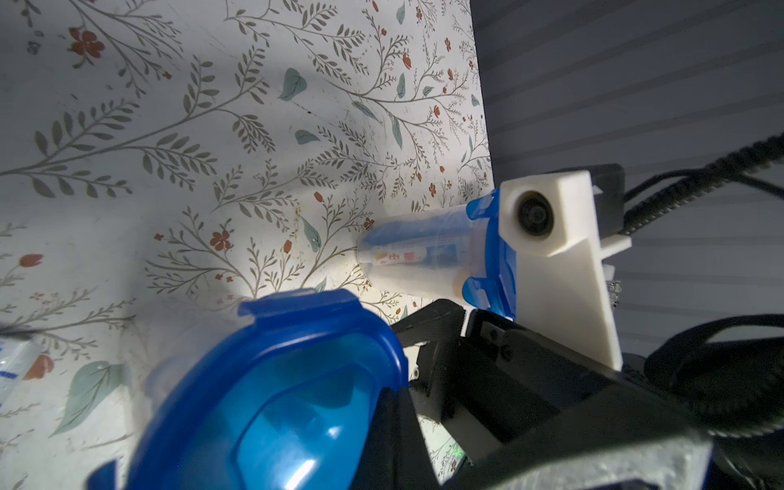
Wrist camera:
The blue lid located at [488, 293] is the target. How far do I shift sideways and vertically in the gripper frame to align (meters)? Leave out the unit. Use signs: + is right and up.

0.065, -0.021

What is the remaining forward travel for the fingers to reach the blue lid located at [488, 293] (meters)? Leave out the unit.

0.087

